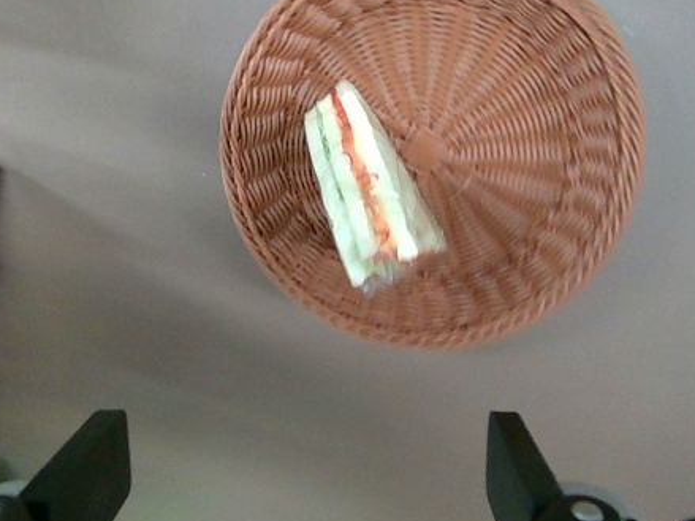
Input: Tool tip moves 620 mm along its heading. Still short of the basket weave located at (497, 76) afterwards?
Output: No.
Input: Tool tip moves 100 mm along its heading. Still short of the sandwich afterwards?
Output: Yes.
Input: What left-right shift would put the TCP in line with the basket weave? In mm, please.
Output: Right by 115 mm.
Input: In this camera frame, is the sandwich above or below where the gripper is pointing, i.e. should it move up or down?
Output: Up.
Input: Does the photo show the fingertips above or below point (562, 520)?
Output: Above.
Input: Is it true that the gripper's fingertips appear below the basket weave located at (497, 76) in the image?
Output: Yes.
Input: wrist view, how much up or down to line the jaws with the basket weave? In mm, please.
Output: Up by 110 mm.
